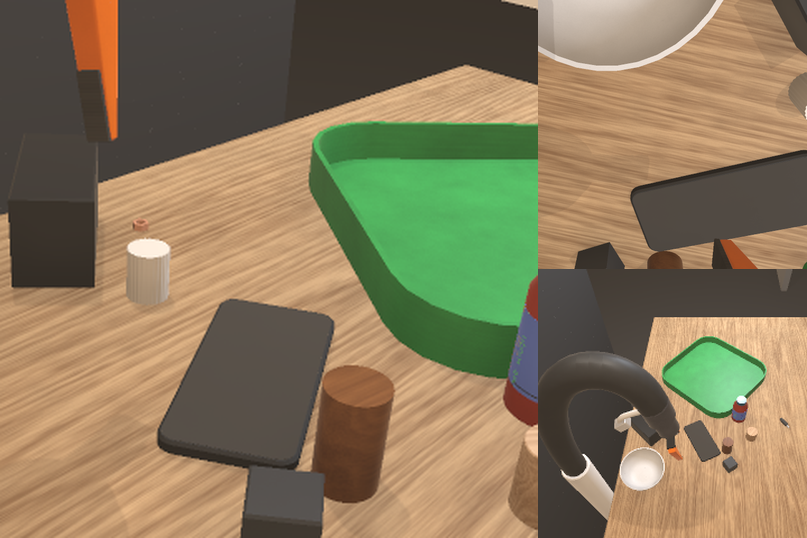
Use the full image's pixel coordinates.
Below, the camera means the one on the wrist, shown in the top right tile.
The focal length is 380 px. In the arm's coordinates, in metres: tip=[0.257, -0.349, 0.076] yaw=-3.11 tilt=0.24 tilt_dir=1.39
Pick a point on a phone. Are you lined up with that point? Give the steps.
Phone: pixel (730, 202)
Where the gripper would land: (631, 115)
Error right in the picture ≈ 0.078 m
Error up in the picture ≈ -0.066 m
Picture right, in the arm's axes = (cos(yaw), sin(yaw)) = (cos(-3.11), sin(-3.11)) = (-1.000, -0.032)
Picture up, in the arm's axes = (-sin(yaw), cos(yaw)) = (0.032, -1.000)
Move = error right × picture right + error up × picture up = 0.078 × (-1.000, -0.032) + (-0.066) × (0.032, -1.000) = (-0.080, 0.064) m
Goal = tip + move = (0.257, -0.349) + (-0.080, 0.064) = (0.177, -0.285) m
Length of the move = √((-0.080)² + 0.064²) = 0.102 m
Lined up (within 0.02 m)? 0.102 ≥ 0.02, so no
